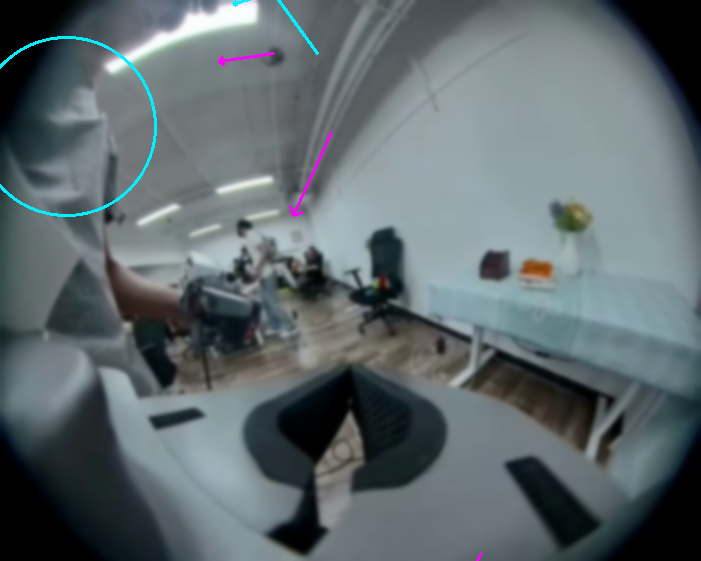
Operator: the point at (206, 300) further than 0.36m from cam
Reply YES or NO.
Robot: NO
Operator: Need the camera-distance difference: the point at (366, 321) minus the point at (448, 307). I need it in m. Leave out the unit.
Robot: 1.29
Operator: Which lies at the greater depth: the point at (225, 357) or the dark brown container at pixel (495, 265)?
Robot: point at (225, 357)
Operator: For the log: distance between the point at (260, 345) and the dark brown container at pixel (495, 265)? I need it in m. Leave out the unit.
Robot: 2.55
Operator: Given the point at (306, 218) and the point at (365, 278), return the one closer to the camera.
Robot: point at (365, 278)
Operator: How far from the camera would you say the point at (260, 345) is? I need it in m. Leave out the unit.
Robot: 2.04
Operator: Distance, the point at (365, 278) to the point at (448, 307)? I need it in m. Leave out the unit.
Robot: 2.33
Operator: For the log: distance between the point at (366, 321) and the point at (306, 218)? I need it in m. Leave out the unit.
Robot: 4.54
